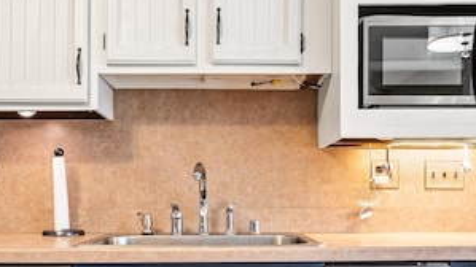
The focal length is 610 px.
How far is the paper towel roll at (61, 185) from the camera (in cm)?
239.3
